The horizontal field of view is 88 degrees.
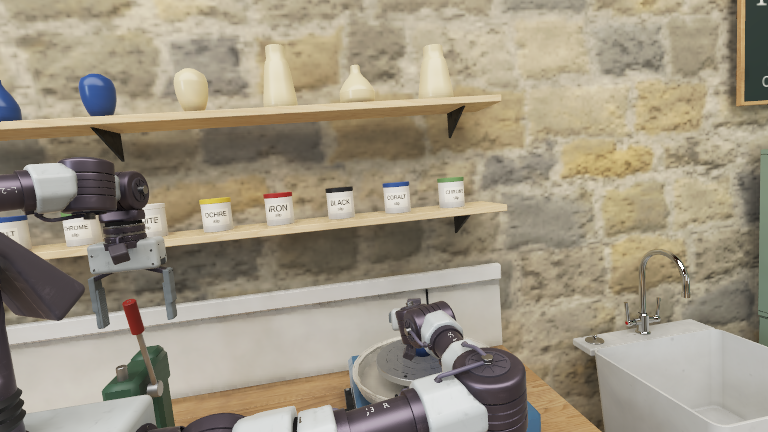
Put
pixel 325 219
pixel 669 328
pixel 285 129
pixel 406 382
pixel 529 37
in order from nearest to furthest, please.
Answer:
pixel 406 382
pixel 325 219
pixel 285 129
pixel 529 37
pixel 669 328

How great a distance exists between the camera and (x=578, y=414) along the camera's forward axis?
1097 millimetres

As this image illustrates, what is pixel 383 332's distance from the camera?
146.8 cm

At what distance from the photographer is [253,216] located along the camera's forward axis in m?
1.40

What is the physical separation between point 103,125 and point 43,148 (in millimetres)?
360

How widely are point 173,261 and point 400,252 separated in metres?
0.79

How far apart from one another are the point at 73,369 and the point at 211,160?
81.0cm

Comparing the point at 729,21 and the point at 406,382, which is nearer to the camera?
the point at 406,382

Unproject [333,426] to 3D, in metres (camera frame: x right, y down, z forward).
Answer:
(-0.059, 0.247, 0.467)

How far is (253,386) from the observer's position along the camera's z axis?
1.40 m

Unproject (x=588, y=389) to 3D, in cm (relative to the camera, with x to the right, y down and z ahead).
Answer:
(87.1, 73.9, 169.8)

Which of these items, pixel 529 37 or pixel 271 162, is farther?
pixel 529 37

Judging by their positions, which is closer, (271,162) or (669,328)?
(271,162)

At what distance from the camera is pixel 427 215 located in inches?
49.35

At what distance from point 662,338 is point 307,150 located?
60.29 inches

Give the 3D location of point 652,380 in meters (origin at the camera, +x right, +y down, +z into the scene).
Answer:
(1.041, 0.638, 1.545)

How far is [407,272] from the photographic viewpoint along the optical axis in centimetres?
151.4

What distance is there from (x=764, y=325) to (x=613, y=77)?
1.25 metres

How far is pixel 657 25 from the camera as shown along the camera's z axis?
160.5 centimetres

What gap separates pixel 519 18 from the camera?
4.922ft

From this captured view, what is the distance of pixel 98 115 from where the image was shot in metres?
1.13

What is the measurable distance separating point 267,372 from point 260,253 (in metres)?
0.42

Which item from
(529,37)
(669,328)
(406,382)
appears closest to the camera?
(406,382)
